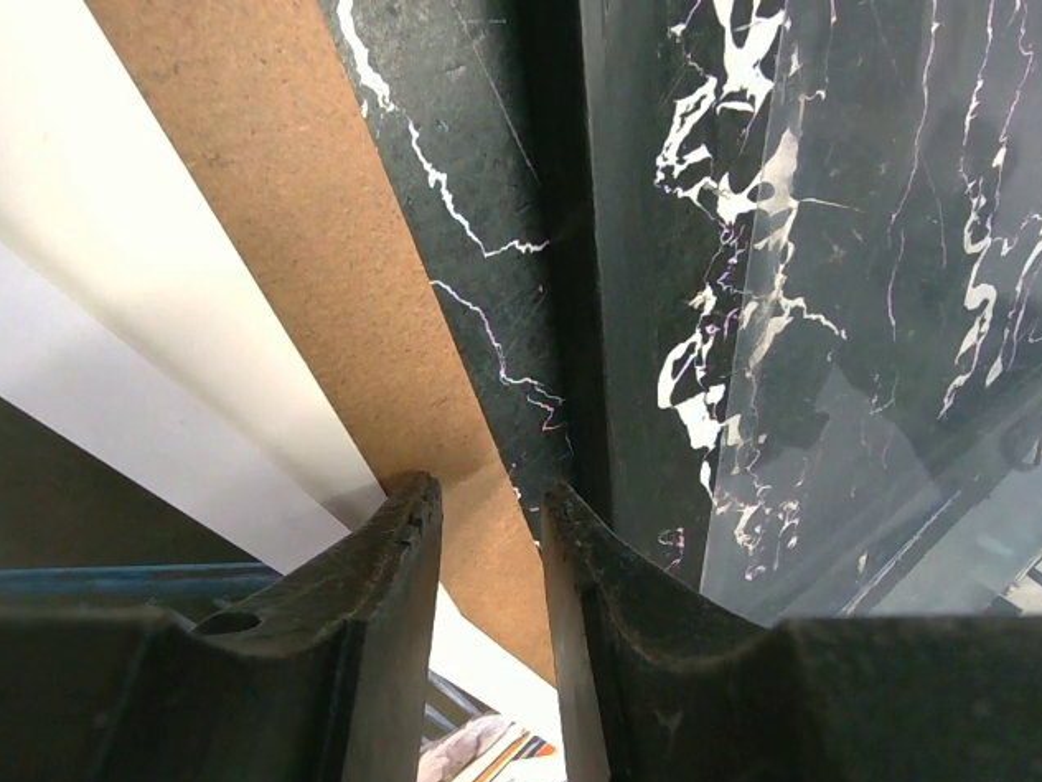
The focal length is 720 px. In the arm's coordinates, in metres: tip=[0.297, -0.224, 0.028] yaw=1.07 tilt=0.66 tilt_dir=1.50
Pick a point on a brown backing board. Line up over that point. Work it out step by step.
Brown backing board: pixel (276, 215)
Where the gripper would land: (463, 463)
Gap right in the picture ≈ -0.032 m
Gap up in the picture ≈ 0.063 m
Picture right, in the arm's axes = (cos(yaw), sin(yaw)) = (cos(1.07), sin(1.07)) = (0.480, 0.877)
Picture up, in the arm's axes = (-sin(yaw), cos(yaw)) = (-0.877, 0.480)
Move = gap right × picture right + gap up × picture up = -0.032 × (0.480, 0.877) + 0.063 × (-0.877, 0.480) = (-0.071, 0.002) m
New position = tip + move = (0.297, -0.224) + (-0.071, 0.002) = (0.226, -0.222) m
Length of the move = √((-0.071)² + 0.002²) = 0.071 m
Lined up already (within 0.02 m)? 0.071 ≥ 0.02, so no
